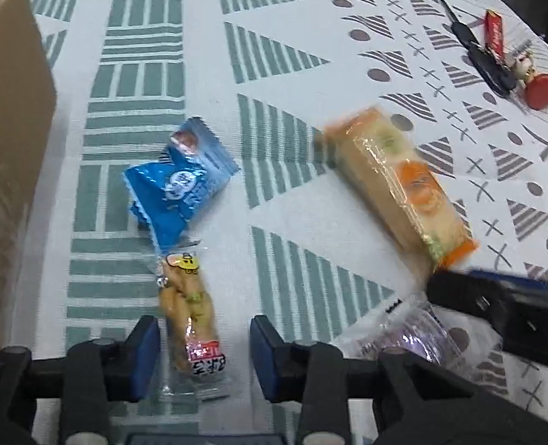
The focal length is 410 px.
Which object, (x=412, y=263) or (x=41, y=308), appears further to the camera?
(x=412, y=263)

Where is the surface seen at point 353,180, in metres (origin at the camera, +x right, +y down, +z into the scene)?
(0.045, -0.024, 0.226)

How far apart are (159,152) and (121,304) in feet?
0.276

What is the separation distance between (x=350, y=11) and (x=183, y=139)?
231 mm

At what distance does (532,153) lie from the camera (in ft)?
0.980

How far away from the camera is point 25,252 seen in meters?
0.161

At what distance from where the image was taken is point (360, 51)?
11.45 inches

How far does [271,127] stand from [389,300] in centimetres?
11.5

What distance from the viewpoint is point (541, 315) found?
4.35 inches

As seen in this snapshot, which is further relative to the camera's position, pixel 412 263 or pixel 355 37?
pixel 355 37

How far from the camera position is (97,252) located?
172 millimetres

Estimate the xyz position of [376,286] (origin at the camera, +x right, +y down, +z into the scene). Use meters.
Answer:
(0.053, 0.032, 0.201)

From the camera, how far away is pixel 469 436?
0.059 metres

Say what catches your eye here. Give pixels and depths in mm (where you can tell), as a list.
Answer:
- orange cracker pack (402, 186): 207 mm
- blue packet (181, 186): 168 mm
- narrow yellow snack packet (189, 322): 149 mm
- clear purple-tinted wrapper (402, 327)

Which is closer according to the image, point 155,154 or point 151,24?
point 155,154

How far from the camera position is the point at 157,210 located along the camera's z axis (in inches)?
6.58

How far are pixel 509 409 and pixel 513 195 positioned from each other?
24.9 centimetres

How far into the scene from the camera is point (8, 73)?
0.118 meters
